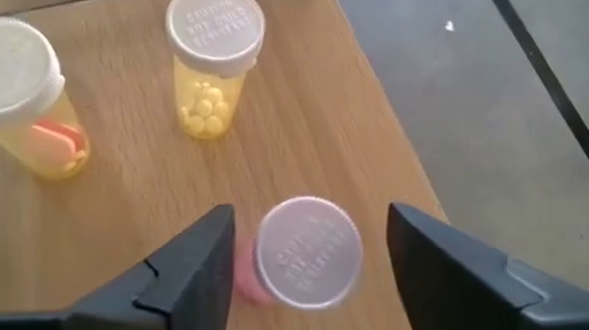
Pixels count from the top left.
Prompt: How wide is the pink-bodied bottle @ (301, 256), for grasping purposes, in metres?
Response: Around 0.026 metres, I'd say.

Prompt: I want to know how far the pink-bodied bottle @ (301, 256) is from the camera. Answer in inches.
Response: It's roughly 4.0 inches from the lens.

